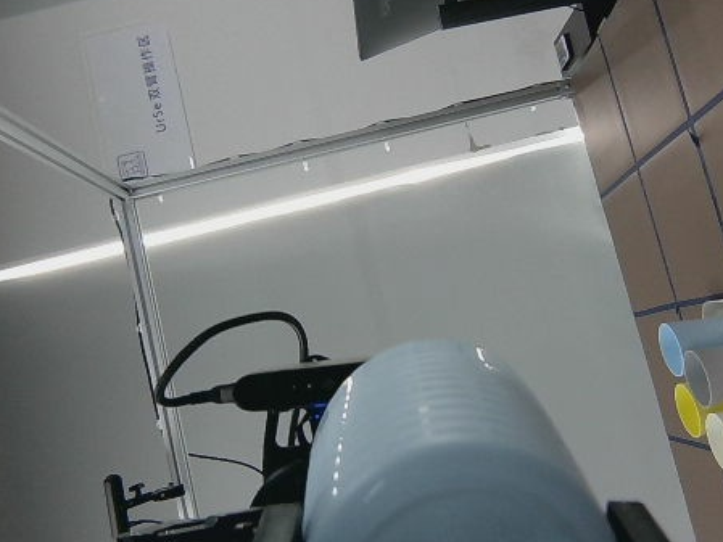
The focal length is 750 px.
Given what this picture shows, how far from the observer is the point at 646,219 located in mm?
1234

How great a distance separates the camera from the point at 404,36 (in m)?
1.411

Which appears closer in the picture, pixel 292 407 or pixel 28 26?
pixel 292 407

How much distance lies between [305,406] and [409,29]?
113.7cm

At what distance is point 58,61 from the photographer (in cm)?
286.2

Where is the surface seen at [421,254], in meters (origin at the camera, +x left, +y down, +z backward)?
(-0.214, -0.058, -2.672)

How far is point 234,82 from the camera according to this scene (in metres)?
2.812

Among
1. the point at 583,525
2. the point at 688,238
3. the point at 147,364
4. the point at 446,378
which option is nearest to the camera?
the point at 583,525

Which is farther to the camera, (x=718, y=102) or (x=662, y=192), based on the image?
(x=662, y=192)

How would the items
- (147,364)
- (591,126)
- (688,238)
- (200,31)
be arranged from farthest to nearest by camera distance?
(200,31) > (147,364) > (591,126) > (688,238)

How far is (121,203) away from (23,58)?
1687 mm

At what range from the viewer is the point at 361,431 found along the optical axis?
0.510 ft

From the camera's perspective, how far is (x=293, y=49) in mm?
2807

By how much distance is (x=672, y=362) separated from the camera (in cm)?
103.7

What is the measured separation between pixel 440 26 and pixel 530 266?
150.9cm

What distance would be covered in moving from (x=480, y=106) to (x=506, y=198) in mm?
1228

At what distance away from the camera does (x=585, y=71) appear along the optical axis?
1.366m

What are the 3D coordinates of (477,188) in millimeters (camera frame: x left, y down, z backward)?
(-416, -295, -2672)

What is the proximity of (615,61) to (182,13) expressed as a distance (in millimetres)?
2068

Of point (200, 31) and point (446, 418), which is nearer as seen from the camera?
point (446, 418)

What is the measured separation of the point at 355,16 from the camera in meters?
1.279

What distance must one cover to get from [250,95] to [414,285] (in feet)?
3.068

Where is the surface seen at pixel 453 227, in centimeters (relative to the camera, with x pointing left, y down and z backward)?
(-32.9, -15.6, -267.0)
